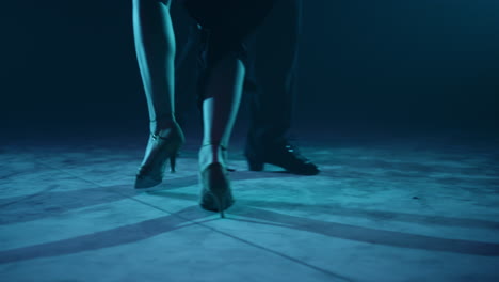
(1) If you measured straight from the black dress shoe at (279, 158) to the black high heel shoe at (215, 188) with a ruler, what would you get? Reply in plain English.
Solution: ~0.69 m
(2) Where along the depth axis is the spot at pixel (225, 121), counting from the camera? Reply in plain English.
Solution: Its depth is about 2.02 m.
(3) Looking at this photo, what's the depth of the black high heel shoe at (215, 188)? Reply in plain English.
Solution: The black high heel shoe at (215, 188) sits about 1.89 m away.
